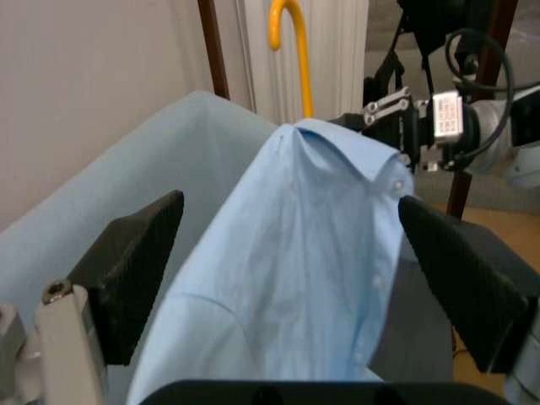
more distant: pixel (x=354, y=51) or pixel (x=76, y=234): pixel (x=354, y=51)
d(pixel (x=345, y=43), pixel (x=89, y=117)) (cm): 89.2
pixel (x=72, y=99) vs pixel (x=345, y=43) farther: pixel (x=345, y=43)
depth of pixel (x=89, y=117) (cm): 65.1
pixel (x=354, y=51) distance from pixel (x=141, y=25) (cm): 76.2
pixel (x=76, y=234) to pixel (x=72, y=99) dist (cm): 26.5
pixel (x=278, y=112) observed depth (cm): 129.0
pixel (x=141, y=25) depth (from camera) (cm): 76.7
